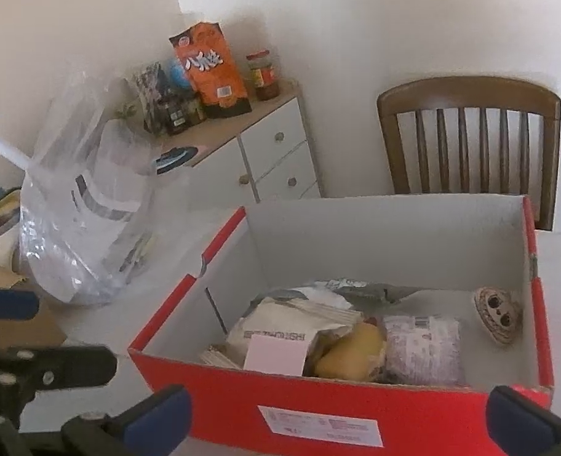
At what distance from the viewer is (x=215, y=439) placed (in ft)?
1.129

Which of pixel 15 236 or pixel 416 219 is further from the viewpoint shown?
pixel 15 236

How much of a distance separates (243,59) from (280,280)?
978 millimetres

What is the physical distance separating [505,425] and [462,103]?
1064mm

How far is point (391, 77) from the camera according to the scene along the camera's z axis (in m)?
1.117

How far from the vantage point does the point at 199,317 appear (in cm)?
38.9

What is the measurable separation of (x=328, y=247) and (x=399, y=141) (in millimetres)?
765

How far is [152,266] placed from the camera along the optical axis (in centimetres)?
63.8

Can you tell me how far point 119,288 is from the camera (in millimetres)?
587

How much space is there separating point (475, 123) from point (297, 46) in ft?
1.701

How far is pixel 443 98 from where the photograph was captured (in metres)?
1.037

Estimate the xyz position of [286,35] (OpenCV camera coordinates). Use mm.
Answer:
(5, -535, 1197)

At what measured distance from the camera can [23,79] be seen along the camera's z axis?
0.907 meters

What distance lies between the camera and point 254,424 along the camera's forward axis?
30.2 centimetres

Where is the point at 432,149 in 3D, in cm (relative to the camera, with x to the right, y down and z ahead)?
(39.0, -21.0, 113.9)

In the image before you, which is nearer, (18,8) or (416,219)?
(416,219)

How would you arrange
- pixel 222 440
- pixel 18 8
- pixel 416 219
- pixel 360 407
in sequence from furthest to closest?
pixel 18 8 → pixel 416 219 → pixel 222 440 → pixel 360 407

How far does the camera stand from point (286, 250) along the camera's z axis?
0.478m

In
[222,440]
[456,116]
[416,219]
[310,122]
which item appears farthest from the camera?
[310,122]

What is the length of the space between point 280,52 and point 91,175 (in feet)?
2.386

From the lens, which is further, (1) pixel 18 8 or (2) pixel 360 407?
(1) pixel 18 8

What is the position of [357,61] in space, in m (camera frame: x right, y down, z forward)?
(0.191, -0.441, 1.142)

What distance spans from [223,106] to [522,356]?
1.008m
